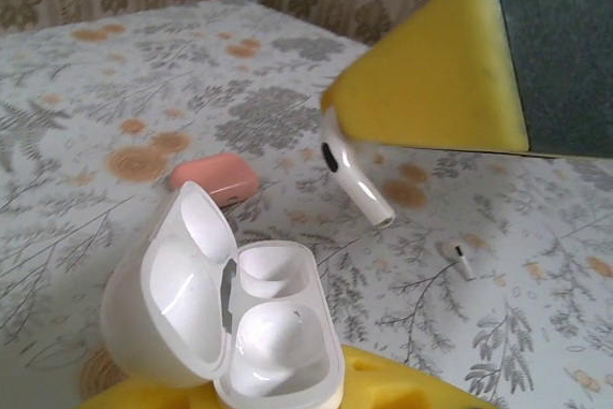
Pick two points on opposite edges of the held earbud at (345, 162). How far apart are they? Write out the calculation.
Actual size ≈ 2.9 cm
Edges: (322, 122), (380, 223)
Apparent size = √((380 − 322)² + (223 − 122)²) = 116 px
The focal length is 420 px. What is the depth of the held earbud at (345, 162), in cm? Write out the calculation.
Depth = focal length × actual size ÷ apparent size = 420 × 2.9 ÷ 116 = 10.5 cm
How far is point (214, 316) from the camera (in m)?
0.071
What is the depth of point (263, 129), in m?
0.398
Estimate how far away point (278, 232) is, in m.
0.293
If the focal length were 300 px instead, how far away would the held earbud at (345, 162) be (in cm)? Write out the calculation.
Depth = focal length × actual size ÷ apparent size = 300 × 2.9 ÷ 116 = 7.5 cm
